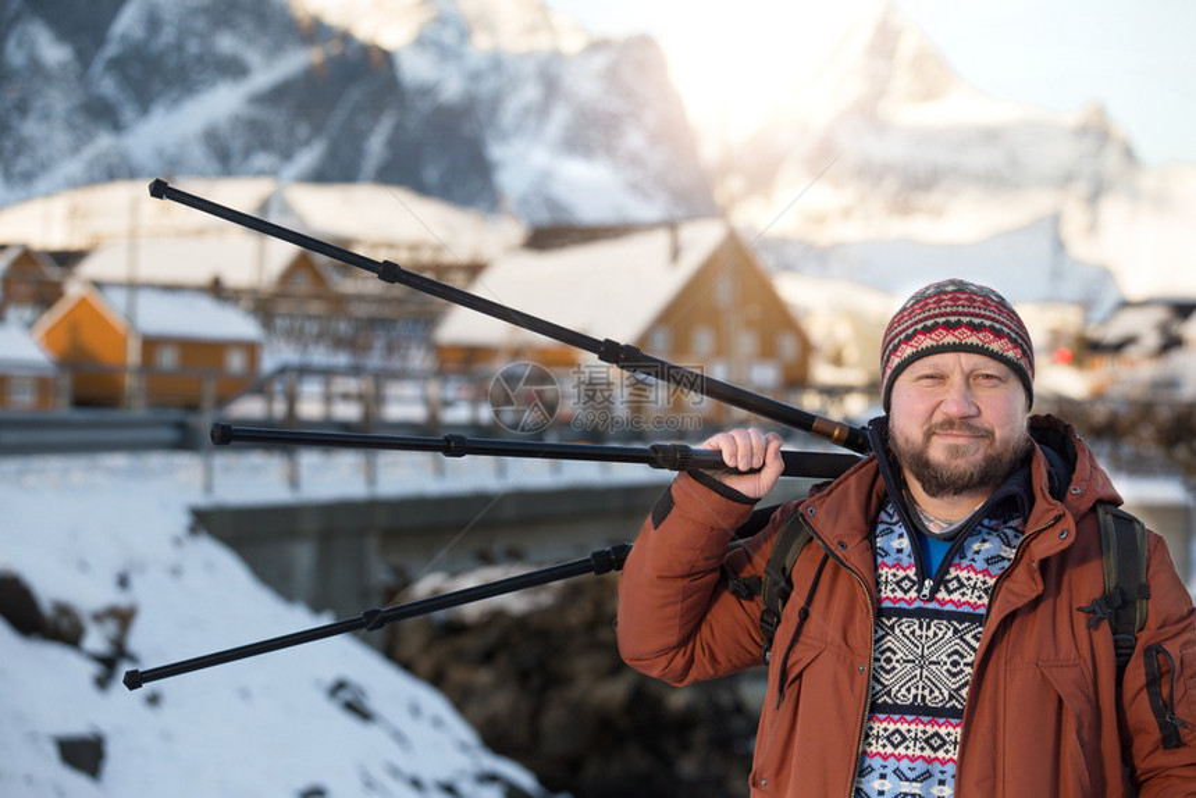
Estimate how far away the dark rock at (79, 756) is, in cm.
461.3
